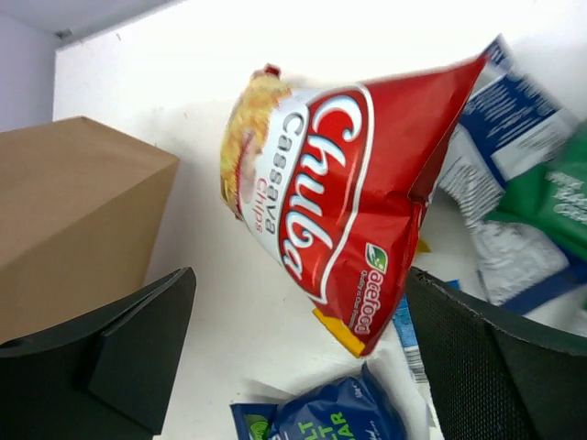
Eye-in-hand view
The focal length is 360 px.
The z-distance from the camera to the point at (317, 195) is 21.6 cm.
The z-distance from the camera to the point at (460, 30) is 30.8 cm.
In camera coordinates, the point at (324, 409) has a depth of 32.5 cm.
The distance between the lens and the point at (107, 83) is 58.8 cm.
